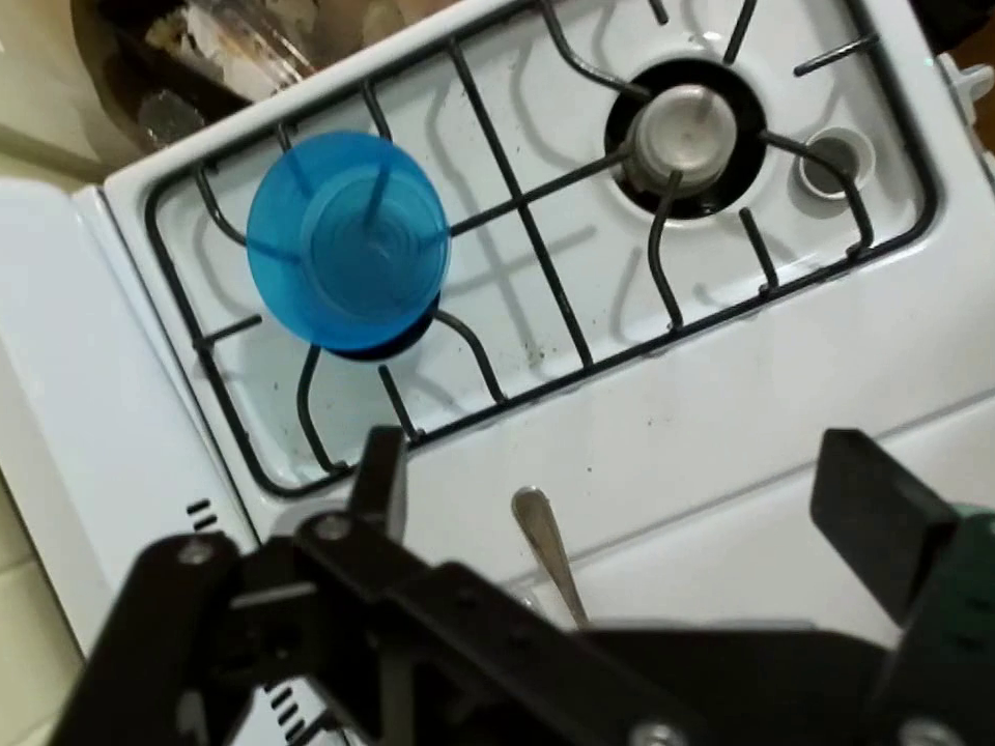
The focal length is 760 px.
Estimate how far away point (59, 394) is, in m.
0.424
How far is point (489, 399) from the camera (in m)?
0.496
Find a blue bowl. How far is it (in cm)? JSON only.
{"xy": [356, 244], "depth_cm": 46.6}
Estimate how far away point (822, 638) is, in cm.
9.5
